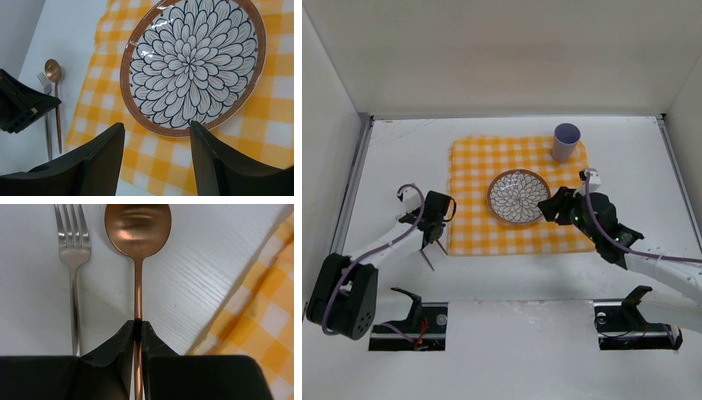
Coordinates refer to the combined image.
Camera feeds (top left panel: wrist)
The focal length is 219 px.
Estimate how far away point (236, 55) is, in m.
0.264
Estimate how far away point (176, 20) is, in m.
0.323
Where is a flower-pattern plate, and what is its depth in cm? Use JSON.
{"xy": [191, 58], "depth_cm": 30.0}
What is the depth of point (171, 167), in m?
0.279
